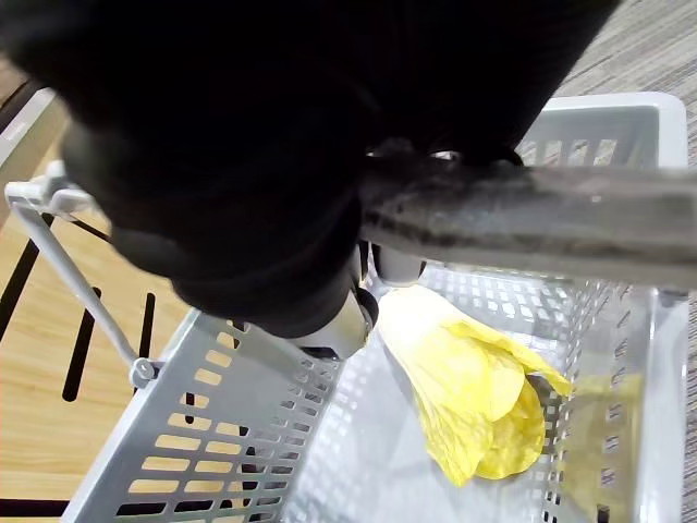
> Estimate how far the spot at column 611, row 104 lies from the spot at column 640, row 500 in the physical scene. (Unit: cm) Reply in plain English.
They're about 20.1 cm apart.
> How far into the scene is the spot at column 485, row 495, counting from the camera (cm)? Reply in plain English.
Maybe 27.0 cm.
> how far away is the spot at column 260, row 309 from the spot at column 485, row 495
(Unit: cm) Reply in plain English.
Around 29.5 cm.
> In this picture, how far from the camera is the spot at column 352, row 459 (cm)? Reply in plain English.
I'd say 32.8 cm.
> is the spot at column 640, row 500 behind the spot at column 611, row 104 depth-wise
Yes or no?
no
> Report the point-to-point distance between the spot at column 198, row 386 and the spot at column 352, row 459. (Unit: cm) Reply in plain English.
Somewhere around 18.1 cm.
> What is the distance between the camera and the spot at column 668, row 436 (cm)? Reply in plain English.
Around 11.4 cm.
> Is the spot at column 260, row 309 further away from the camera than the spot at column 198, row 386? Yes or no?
no
